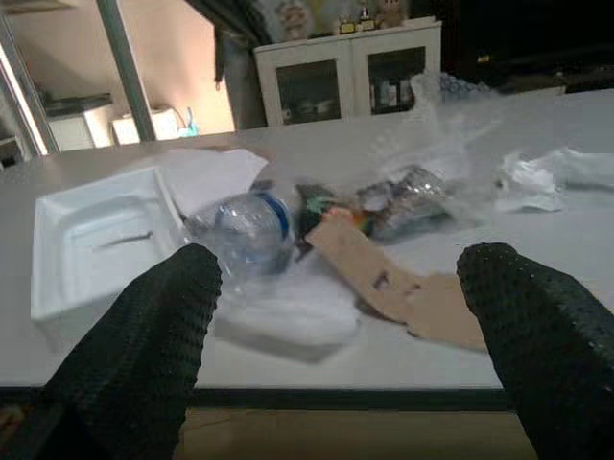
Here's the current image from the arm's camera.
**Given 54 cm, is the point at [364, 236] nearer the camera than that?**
yes

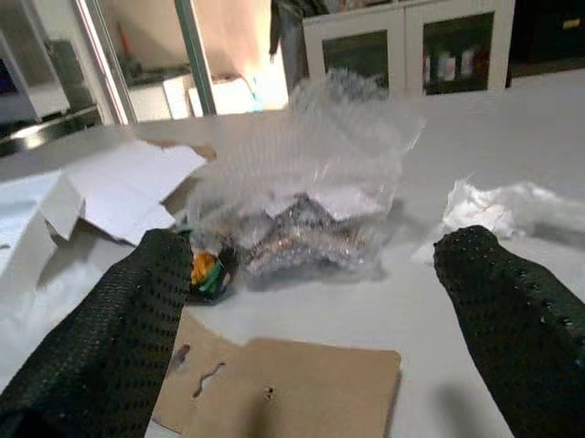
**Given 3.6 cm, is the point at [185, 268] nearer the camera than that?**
no

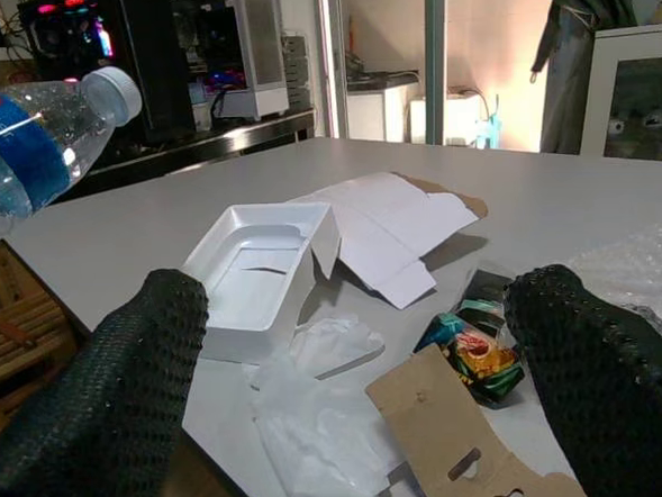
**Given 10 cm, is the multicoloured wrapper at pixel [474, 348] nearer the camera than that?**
no

